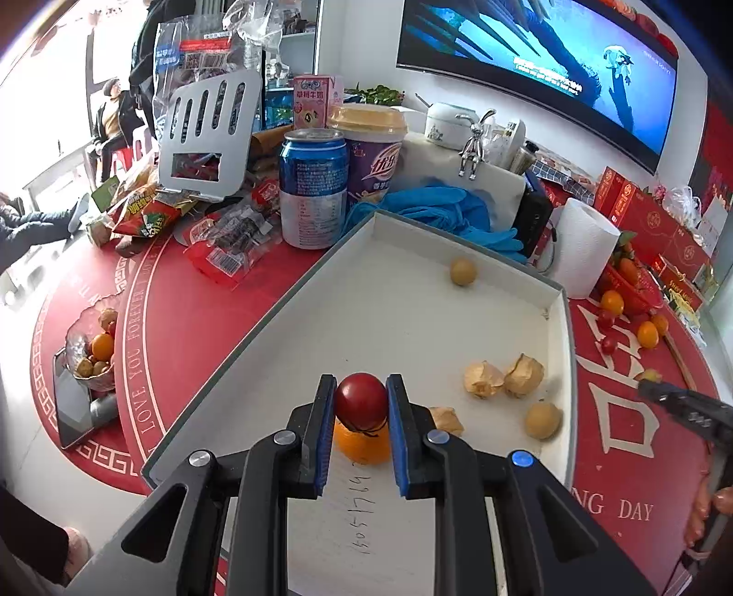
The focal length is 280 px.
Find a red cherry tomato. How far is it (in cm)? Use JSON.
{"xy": [362, 406], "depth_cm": 10.3}
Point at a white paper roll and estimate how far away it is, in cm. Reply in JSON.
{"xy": [586, 236], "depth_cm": 21.7}
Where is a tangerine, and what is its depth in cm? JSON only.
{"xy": [367, 449], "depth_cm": 12.6}
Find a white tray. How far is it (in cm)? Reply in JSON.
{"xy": [380, 307], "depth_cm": 22.3}
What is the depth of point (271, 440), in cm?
7.6
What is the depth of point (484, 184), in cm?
26.3
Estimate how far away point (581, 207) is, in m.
0.232
